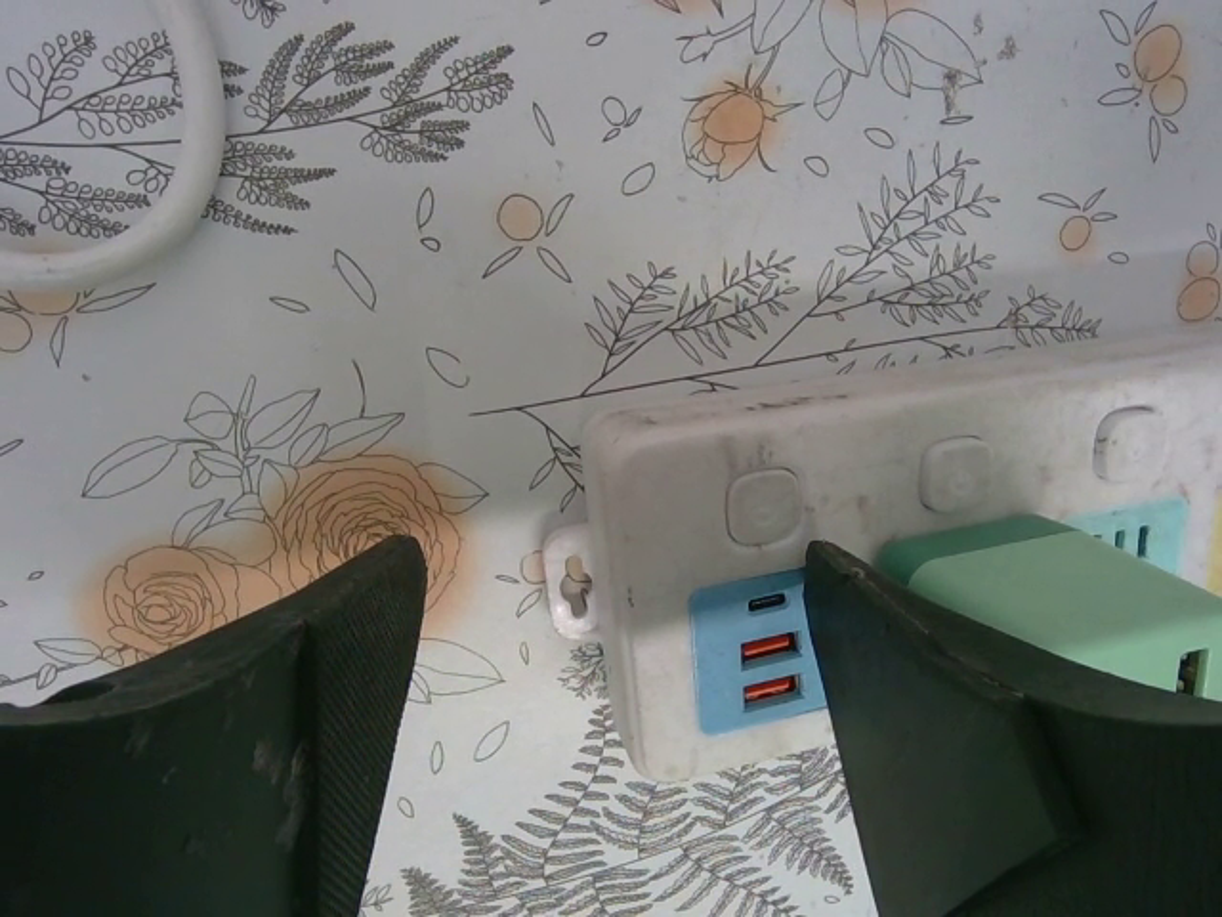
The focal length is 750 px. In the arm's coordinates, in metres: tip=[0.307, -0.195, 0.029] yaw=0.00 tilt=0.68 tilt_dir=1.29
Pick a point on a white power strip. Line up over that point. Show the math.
White power strip: pixel (711, 488)
Going straight down, the gripper lands at: (609, 554)
Offset right in the picture ≈ 0.018 m
Offset up in the picture ≈ 0.014 m
Picture right, in the arm's axes = (cos(yaw), sin(yaw)) = (cos(0.00), sin(0.00)) = (1.000, 0.000)
Picture up, in the arm's axes = (-sin(yaw), cos(yaw)) = (0.000, 1.000)
Move = offset right × picture right + offset up × picture up = 0.018 × (1.000, 0.000) + 0.014 × (0.000, 1.000) = (0.018, 0.014) m
New position = tip + move = (0.307, -0.195) + (0.018, 0.014) = (0.325, -0.181) m
Length of the move = √(0.018² + 0.014²) = 0.023 m
Lined up before the move (within 0.02 m)? 0.023 ≥ 0.02, so no
